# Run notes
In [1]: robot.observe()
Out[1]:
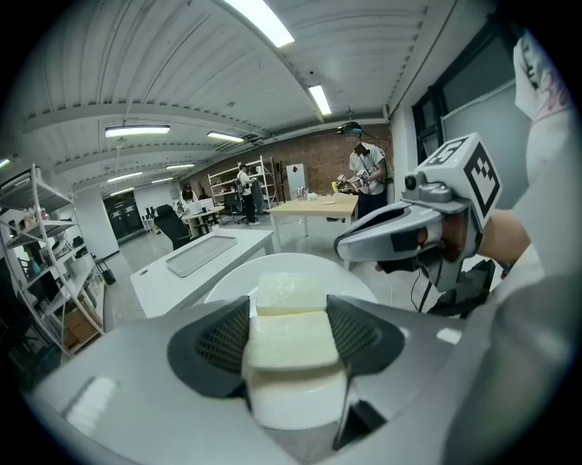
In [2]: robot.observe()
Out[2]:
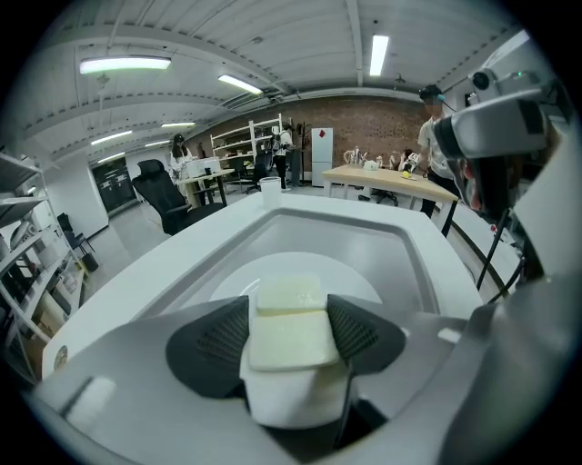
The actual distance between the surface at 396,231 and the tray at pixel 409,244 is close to three centimetres.
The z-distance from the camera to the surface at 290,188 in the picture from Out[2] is three hundred twenty-nine centimetres.
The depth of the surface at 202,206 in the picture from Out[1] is two hundred thirty-five centimetres.
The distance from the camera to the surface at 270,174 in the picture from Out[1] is four hundred thirty-four centimetres.
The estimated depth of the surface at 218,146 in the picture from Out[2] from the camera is four hundred eleven centimetres.
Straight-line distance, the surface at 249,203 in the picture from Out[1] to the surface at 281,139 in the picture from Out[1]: two hundred twenty-three centimetres.
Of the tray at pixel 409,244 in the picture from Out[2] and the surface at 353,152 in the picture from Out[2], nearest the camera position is the tray at pixel 409,244 in the picture from Out[2].
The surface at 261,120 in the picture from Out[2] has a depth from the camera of three hundred thirty-nine centimetres.
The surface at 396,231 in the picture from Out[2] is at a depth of eighteen centimetres.
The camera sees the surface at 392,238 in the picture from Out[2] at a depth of eighteen centimetres.
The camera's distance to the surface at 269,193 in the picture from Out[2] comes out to thirty-two centimetres.
